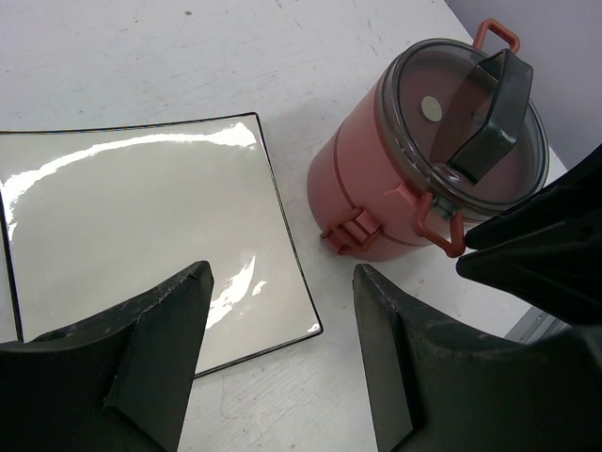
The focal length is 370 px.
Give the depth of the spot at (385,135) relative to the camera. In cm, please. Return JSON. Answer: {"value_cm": 24.7}
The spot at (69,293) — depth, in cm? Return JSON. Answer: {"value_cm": 27.9}
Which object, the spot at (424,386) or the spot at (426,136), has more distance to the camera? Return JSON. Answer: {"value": "spot at (426,136)"}
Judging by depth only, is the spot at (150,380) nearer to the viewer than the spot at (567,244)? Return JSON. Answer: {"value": true}
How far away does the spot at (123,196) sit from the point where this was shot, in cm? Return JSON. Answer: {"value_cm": 31.4}
